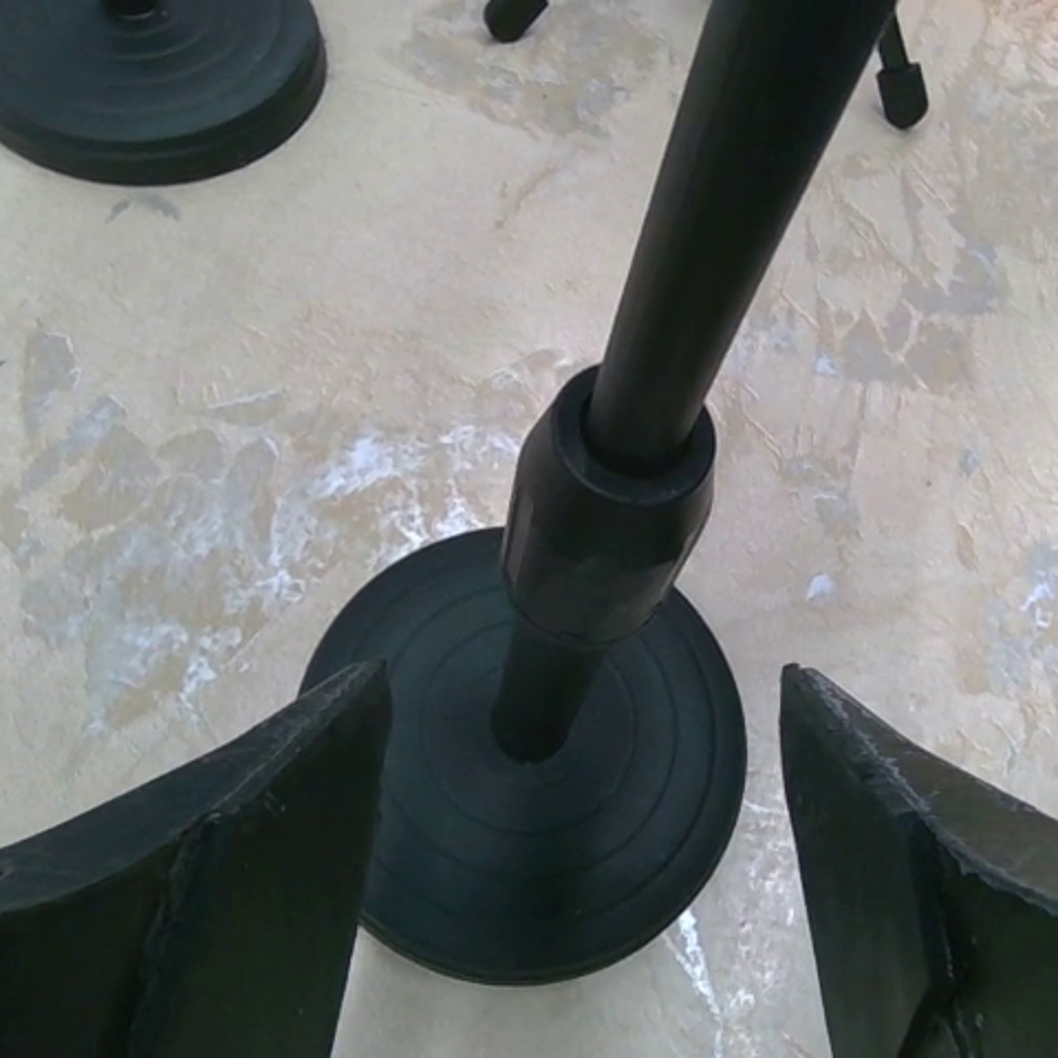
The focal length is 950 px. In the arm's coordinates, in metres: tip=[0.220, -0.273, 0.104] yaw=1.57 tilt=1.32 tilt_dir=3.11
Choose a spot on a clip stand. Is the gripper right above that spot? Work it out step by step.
Clip stand: at (142, 93)
Going straight down, the gripper lands at: (582, 692)
Error right in the picture: about -0.133 m
Error up in the picture: about 0.203 m
Picture right, in the arm's axes = (cos(yaw), sin(yaw)) = (cos(1.57), sin(1.57)) = (0.001, 1.000)
Picture up, in the arm's axes = (-sin(yaw), cos(yaw)) = (-1.000, 0.001)
Move = error right * picture right + error up * picture up = -0.133 * (0.001, 1.000) + 0.203 * (-1.000, 0.001) = (-0.203, -0.133) m
New position = tip + move = (0.220, -0.273) + (-0.203, -0.133) = (0.017, -0.406) m
Length of the move = sqrt((-0.203)^2 + (-0.133)^2) = 0.243 m
Lined up (within 0.02 m)? 0.243 >= 0.02, so no
